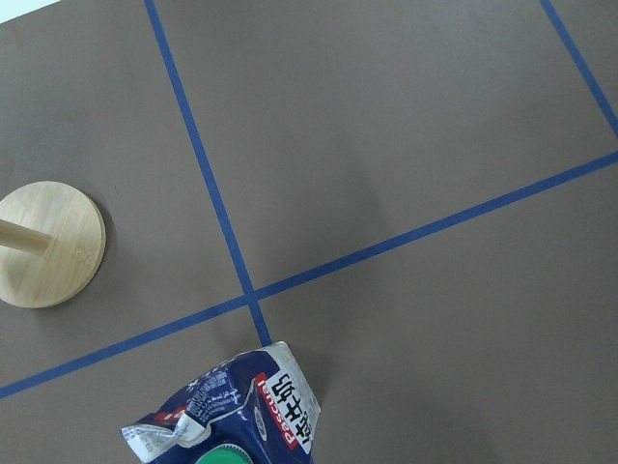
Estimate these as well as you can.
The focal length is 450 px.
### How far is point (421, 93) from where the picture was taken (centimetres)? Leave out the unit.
46.8

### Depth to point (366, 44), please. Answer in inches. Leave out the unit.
19.0

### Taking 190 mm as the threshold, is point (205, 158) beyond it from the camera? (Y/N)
Y

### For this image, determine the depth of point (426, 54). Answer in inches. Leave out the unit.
18.7

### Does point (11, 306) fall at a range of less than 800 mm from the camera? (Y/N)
Y

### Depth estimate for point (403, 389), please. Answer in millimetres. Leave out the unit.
411

